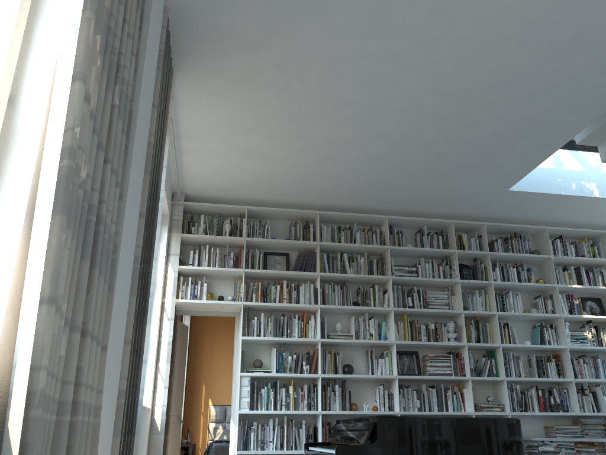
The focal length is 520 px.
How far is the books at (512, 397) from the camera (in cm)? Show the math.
Endpoints: (509, 383), (515, 412)
Real size ≈ 33.0 cm
Size in the image = √((515 - 509)² + (412 - 383)²) = 30 px
Depth = focal length × real size / size in the image = 520 × 33.0 / 30 = 572.0 cm
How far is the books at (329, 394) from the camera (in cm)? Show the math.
Endpoints: (329, 381), (329, 410)
Real size ≈ 31.9 cm
Size in the image = 410 - 381 = 29 px
Depth = focal length × real size / size in the image = 520 × 31.9 / 29 = 572.0 cm
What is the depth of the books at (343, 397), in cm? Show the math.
Endpoints: (343, 380), (343, 410)
Real size ≈ 32.9 cm
Size in the image = 410 - 380 = 30 px
Depth = focal length × real size / size in the image = 520 × 32.9 / 30 = 570.3 cm
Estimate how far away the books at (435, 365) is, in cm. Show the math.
Endpoints: (423, 365), (452, 365)
Real size ≈ 32.7 cm
Size in the image = 452 - 423 = 29 px
Depth = focal length × real size / size in the image = 520 × 32.7 / 29 = 586.3 cm
